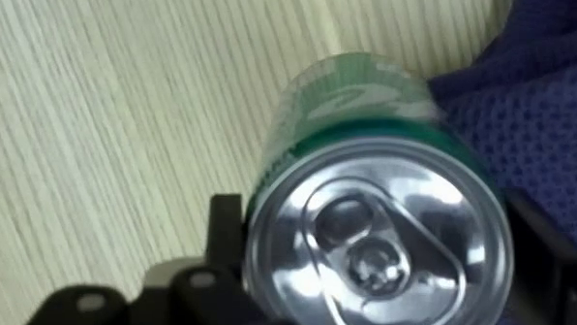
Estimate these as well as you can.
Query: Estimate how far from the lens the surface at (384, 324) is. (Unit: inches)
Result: 5.9 in.
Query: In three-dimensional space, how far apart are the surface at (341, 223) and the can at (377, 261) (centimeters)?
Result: 1.1 cm.
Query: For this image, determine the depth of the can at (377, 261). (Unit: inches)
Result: 5.8 in.
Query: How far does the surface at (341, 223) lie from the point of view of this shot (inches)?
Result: 5.8 in.
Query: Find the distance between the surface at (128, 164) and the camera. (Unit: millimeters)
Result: 313 mm.
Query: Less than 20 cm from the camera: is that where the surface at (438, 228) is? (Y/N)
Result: Y.
